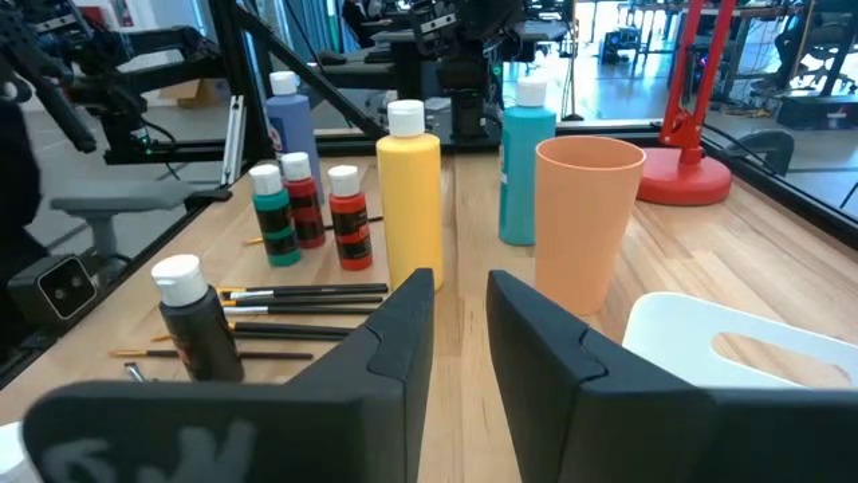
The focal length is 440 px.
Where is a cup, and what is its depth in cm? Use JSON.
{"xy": [573, 207], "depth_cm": 30.5}
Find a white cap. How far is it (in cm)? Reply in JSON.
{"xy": [177, 274], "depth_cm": 25.5}
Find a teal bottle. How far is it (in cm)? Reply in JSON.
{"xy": [270, 193], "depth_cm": 40.9}
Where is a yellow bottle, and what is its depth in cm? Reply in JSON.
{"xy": [409, 148], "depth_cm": 32.1}
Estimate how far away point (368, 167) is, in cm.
69.4
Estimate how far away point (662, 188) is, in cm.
52.2
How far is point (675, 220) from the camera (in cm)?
49.0
